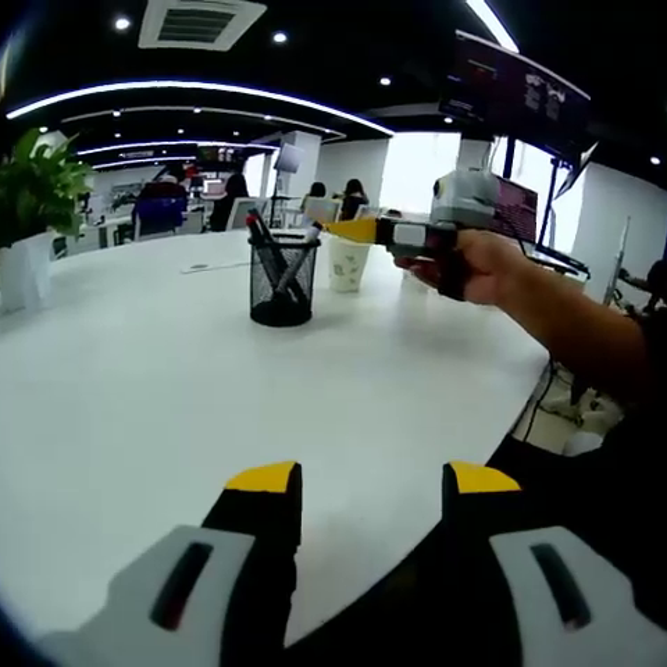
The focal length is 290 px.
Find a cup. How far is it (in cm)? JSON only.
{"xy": [348, 257], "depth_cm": 45.6}
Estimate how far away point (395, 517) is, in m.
0.14
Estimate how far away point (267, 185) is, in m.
5.62
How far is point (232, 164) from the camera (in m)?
2.79
